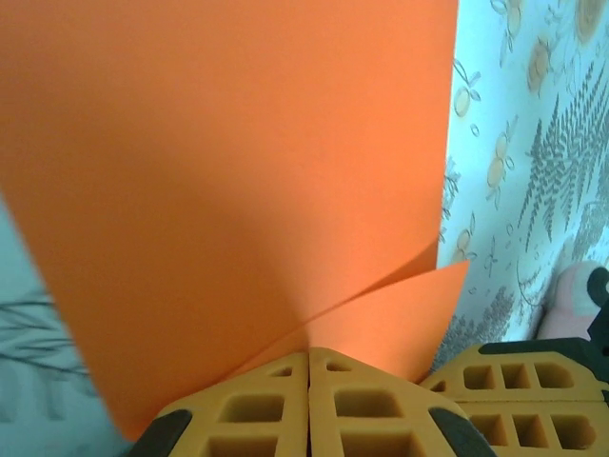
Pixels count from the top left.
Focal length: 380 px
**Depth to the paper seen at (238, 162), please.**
Approx. 6.3 centimeters

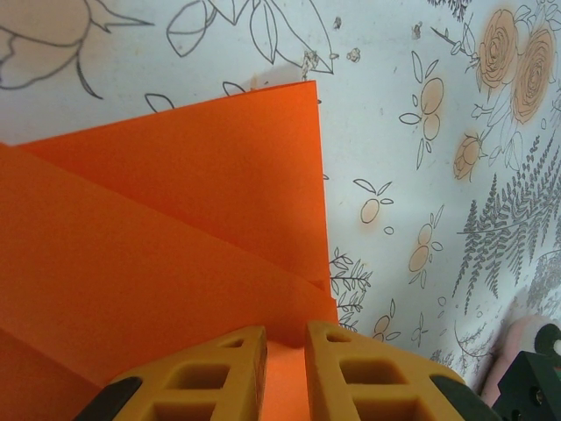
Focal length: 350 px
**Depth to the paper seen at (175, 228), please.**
Approx. 6.7 centimeters

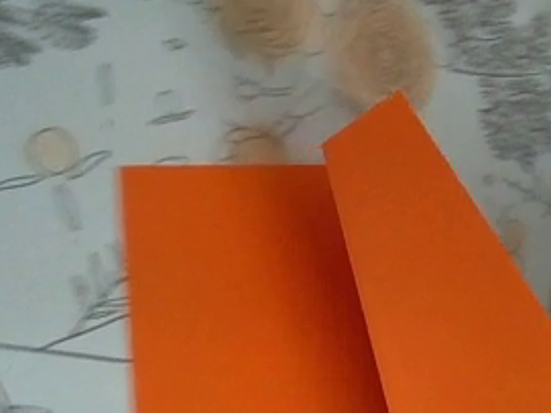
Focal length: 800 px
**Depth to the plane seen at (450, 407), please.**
Approx. 17.2 centimeters

